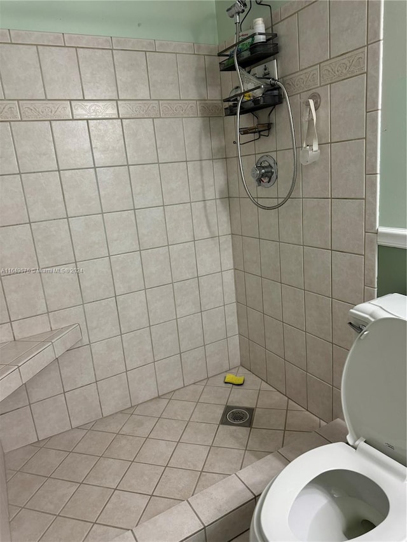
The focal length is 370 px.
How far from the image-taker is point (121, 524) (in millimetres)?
1373

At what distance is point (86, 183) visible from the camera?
1771mm

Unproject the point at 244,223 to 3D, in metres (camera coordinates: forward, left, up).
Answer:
(2.07, -0.23, 0.26)

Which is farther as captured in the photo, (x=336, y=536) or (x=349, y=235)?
(x=349, y=235)

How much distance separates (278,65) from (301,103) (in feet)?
0.74

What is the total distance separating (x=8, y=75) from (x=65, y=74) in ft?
0.76

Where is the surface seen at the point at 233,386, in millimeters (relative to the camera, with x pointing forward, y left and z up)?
(2176, -178, -681)

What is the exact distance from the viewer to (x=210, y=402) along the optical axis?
2.05 meters

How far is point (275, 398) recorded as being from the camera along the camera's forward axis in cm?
201

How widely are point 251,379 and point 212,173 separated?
1233mm

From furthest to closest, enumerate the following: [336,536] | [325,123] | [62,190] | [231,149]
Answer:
[231,149], [62,190], [325,123], [336,536]

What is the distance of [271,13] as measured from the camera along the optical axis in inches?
62.1

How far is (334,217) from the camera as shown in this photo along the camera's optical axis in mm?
1496

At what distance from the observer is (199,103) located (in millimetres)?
1956

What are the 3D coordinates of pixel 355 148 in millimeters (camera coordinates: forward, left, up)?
(1343, -553, 446)

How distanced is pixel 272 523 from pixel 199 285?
4.39 ft

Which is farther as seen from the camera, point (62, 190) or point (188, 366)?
point (188, 366)

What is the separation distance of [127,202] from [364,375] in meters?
1.32

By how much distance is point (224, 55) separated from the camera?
67.5 inches

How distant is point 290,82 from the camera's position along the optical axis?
1.56 metres

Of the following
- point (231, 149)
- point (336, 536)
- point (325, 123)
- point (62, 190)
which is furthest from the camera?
point (231, 149)

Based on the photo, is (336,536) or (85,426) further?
(85,426)

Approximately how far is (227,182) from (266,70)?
638 mm
